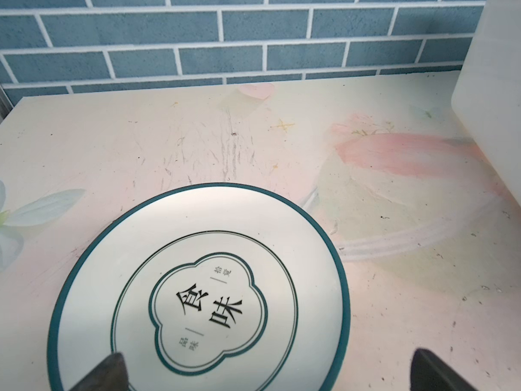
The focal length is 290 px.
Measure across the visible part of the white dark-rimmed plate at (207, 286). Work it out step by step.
Actual size ≈ 18.1 cm
Edge pixels: (55, 306), (348, 306)
Size in the image = 348 - 55 = 293 px
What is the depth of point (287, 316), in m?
0.187
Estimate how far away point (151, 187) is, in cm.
27.4
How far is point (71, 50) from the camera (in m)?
0.374
